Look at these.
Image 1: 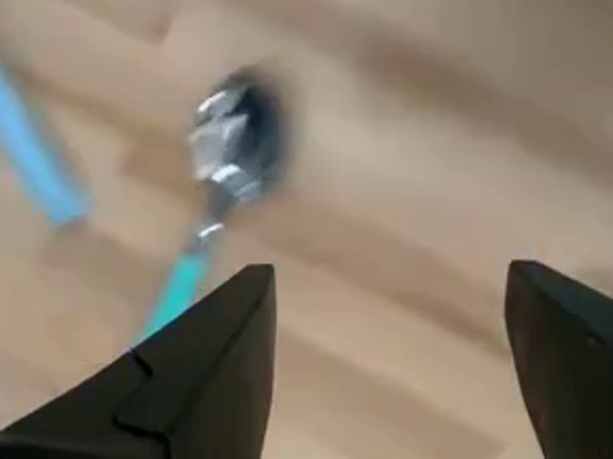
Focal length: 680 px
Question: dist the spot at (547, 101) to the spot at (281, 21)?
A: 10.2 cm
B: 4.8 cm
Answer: A

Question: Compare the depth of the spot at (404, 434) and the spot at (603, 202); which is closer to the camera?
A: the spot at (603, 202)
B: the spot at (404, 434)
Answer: A

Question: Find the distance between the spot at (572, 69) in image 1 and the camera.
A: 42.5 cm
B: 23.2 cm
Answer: B

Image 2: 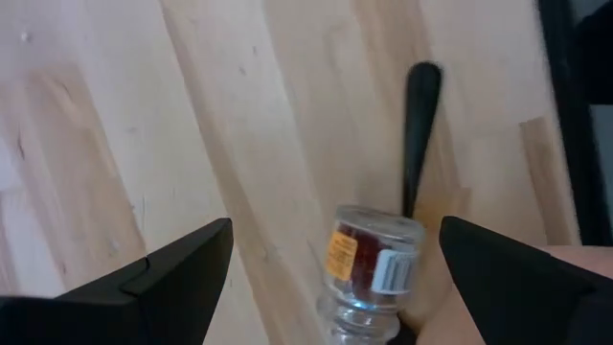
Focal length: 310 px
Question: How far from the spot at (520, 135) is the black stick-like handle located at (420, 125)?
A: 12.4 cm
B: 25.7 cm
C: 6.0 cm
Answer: C

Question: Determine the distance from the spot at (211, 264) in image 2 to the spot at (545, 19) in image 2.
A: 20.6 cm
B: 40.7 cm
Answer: A

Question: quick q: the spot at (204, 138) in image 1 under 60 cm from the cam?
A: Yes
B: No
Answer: A

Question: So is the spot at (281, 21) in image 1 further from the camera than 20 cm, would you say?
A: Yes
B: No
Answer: A

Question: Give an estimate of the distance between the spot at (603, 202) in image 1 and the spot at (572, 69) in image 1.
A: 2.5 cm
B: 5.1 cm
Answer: B

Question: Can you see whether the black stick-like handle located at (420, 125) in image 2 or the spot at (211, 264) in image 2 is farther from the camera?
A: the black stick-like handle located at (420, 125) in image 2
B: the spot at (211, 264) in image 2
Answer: A

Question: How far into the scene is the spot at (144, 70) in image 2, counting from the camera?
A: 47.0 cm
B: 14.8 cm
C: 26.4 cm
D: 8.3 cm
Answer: B

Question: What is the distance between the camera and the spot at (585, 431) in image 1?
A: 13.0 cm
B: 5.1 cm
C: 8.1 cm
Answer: C

